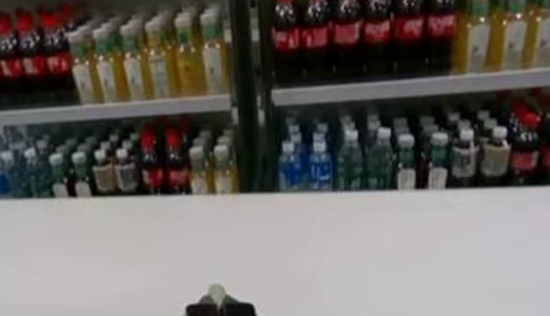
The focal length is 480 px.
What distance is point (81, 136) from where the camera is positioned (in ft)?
5.086

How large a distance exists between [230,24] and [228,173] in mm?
422

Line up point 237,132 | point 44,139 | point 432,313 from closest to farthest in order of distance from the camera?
point 432,313
point 237,132
point 44,139

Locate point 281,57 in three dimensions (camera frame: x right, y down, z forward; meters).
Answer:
(0.010, -0.249, 1.263)

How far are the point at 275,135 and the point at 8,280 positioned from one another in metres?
0.922

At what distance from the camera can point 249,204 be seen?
0.569 m

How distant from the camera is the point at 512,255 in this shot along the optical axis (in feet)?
1.541

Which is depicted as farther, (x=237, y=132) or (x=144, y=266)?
(x=237, y=132)

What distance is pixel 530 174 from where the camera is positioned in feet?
4.382

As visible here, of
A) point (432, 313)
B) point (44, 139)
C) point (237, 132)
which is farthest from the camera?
point (44, 139)

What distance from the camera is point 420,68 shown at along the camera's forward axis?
1.283m

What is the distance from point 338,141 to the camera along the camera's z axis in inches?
54.10

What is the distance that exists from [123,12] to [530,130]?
1.199 m

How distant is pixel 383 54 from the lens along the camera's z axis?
1274mm

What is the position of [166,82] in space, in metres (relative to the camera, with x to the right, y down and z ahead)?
(-0.297, -0.202, 1.300)

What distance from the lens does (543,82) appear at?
126.3 cm

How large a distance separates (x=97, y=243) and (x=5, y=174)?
109.3 centimetres

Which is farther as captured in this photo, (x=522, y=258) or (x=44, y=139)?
(x=44, y=139)

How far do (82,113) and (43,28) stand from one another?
25.3cm

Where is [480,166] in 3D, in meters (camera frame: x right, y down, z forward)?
(0.526, 0.026, 1.340)

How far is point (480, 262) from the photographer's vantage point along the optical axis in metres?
0.461

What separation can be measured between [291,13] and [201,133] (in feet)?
1.481

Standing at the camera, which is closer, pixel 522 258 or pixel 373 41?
pixel 522 258
